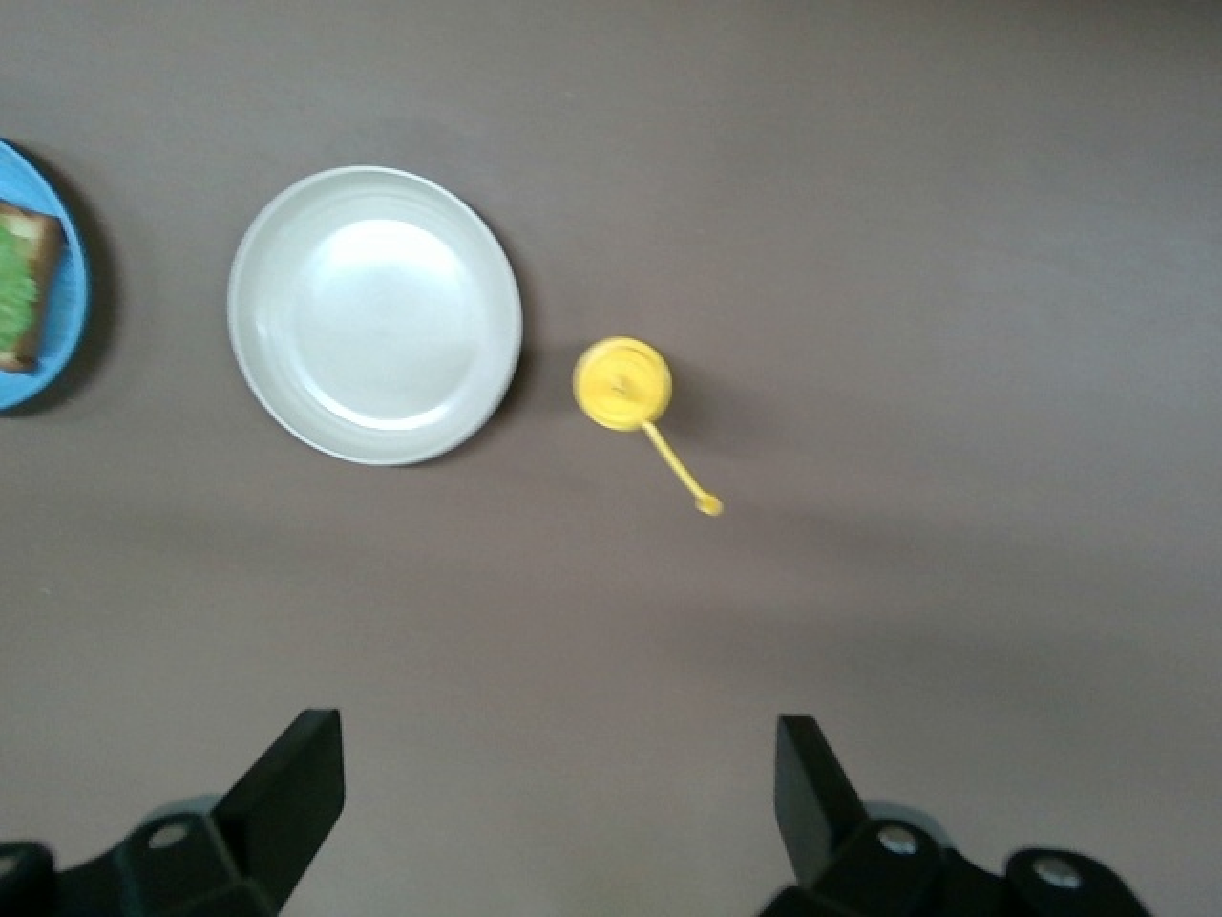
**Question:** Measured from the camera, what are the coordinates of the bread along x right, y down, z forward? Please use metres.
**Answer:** -0.398, -0.152, 0.499

